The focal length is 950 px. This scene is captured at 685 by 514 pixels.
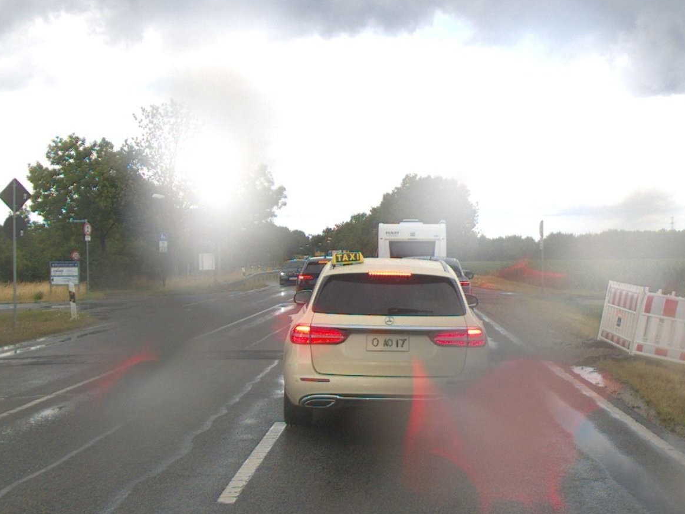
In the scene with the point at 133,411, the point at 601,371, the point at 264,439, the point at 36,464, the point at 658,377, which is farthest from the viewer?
the point at 601,371

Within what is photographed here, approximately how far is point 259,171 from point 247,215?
3813mm

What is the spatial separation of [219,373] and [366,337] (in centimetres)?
535

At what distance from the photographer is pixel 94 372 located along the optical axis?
13263 mm

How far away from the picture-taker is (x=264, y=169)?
79.8m

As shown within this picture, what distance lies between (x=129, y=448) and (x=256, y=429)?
3.29 ft

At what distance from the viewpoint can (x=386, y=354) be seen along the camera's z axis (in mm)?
7571

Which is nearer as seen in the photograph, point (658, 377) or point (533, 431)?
point (533, 431)

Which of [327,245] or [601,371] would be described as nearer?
[327,245]

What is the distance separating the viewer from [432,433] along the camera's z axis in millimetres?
7527

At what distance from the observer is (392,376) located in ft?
24.7

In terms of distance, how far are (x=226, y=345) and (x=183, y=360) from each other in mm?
2008

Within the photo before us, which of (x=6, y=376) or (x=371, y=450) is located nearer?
(x=371, y=450)

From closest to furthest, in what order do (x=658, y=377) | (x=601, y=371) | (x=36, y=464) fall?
1. (x=36, y=464)
2. (x=658, y=377)
3. (x=601, y=371)

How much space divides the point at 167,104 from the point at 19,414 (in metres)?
56.6

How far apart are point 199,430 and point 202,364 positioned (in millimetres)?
5460

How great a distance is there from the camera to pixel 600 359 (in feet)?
47.8

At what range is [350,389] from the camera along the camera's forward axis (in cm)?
751

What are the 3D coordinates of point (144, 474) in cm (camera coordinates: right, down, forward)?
(-140, 147, 687)

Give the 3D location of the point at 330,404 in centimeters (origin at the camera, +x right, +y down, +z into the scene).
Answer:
(-9, 110, 750)

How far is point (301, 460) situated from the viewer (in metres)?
7.37

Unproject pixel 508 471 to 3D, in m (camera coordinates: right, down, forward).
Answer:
(1.24, 1.52, 7.05)

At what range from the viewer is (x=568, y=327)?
2147 centimetres
